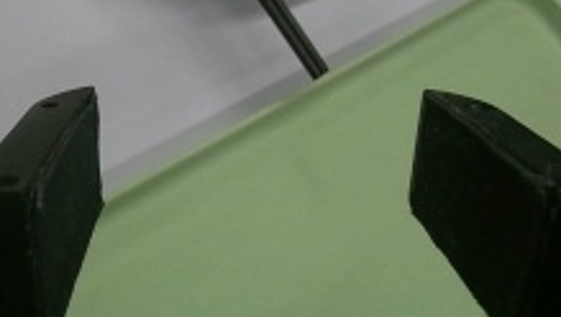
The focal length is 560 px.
Q: How far back from the lens is the tray near 377,236? Reply in plain English.
A: Depth: 25.2 cm.
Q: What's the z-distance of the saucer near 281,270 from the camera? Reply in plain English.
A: The camera can't see the saucer from here.
